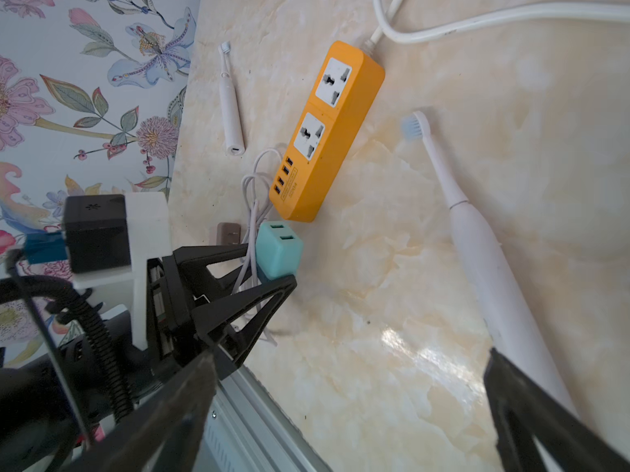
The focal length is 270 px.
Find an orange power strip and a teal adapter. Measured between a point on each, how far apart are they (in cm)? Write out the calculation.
Orange power strip: pixel (348, 82), depth: about 22.1 cm
Teal adapter: pixel (278, 244), depth: about 21.2 cm
Gap in the image plane: about 13.2 cm
Depth gap = 22.1 - 21.2 = 0.9 cm
Straight-line distance = sqrt(gap in the image plane^2 + depth gap^2) = sqrt(13.2^2 + 0.9^2) = 13.2 cm
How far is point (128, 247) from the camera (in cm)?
14.6
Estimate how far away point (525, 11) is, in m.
0.168
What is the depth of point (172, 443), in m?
0.080
